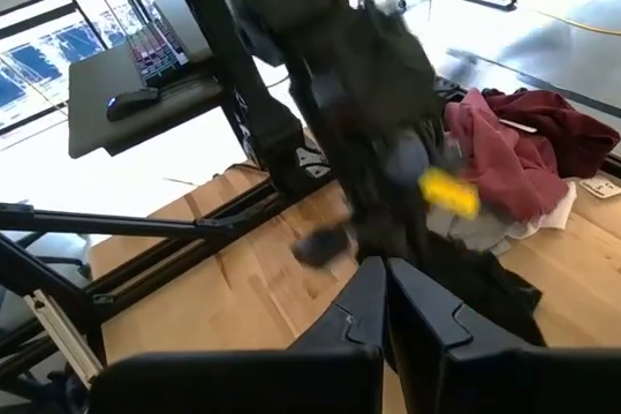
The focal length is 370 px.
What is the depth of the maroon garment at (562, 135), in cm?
52.8
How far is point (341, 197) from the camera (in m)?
0.629
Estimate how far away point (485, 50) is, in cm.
253.6
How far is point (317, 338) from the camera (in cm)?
6.1
